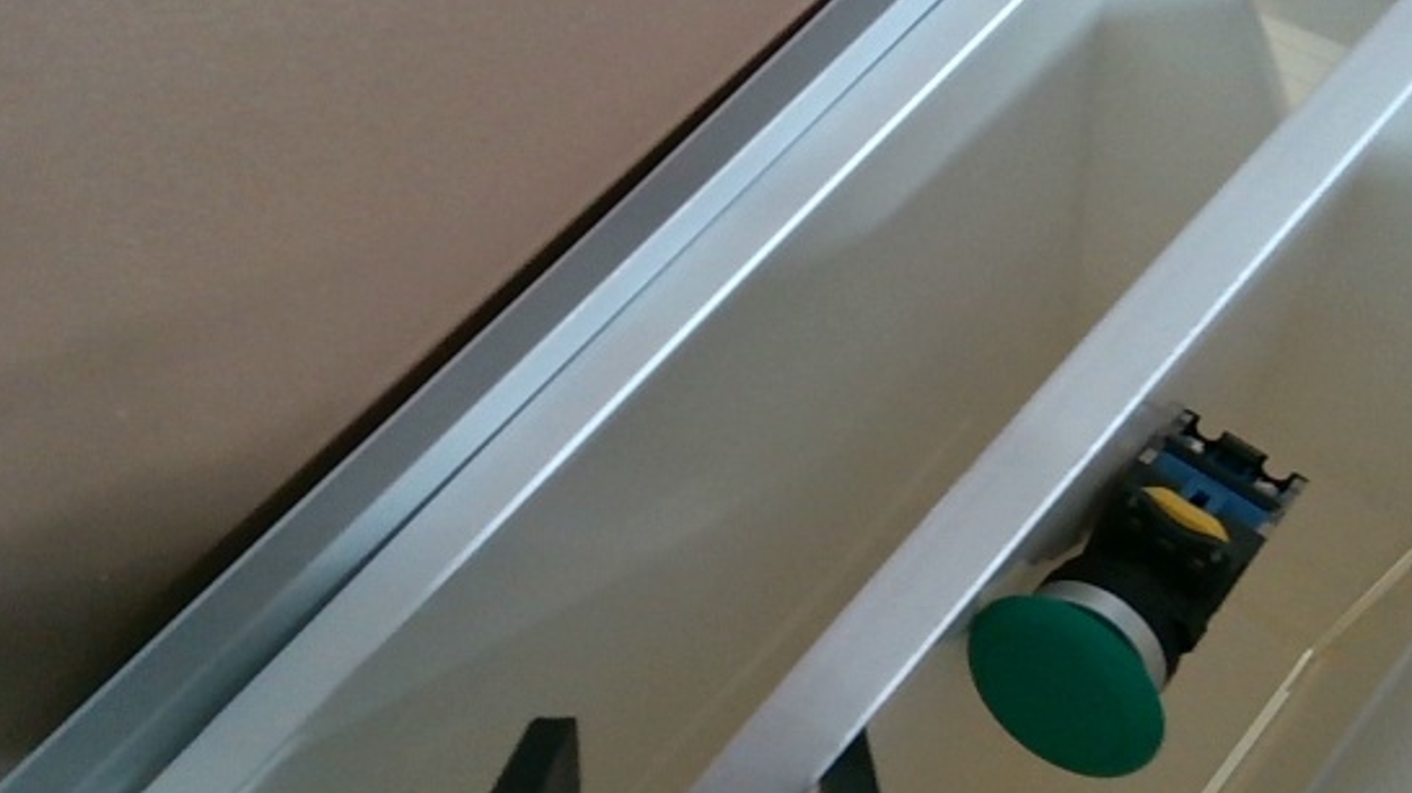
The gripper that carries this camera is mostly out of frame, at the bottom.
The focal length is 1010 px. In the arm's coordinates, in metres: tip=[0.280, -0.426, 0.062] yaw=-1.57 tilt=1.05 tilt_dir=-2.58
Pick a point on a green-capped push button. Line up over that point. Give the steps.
Green-capped push button: at (1076, 677)
Going straight down, the gripper lands at: (696, 774)
Error right in the image ~ 0.069 m
Error up in the image ~ -0.022 m, after correcting for the viewing angle (in raw pixels, the point is above the landing spot)
Image right, in the arm's axes = (cos(yaw), sin(yaw)) = (cos(-1.57), sin(-1.57)) = (0.001, -1.000)
Image up, in the arm's axes = (-sin(yaw), cos(yaw)) = (1.000, 0.001)
Move = error right * image right + error up * image up = 0.069 * (0.001, -1.000) + (-0.022) * (1.000, 0.001) = (-0.022, -0.069) m
New position = tip + move = (0.280, -0.426) + (-0.022, -0.069) = (0.258, -0.495) m
Length of the move = sqrt((-0.022)**2 + (-0.069)**2) = 0.072 m
Lined up before moving (within 0.02 m)? 0.072 >= 0.02, so no
